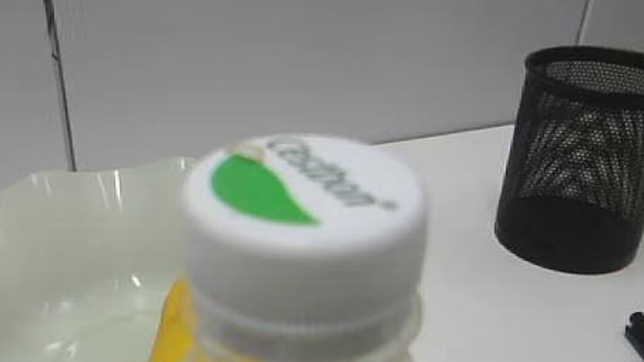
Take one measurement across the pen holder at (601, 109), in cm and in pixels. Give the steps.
True size ≈ 12.9 cm
Edge pixels: (571, 271), (613, 50)
Size in pixels = √((613 − 571)² + (271 − 50)²) = 225 px
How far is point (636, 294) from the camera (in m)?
0.366
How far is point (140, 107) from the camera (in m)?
0.458
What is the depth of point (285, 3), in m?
0.456
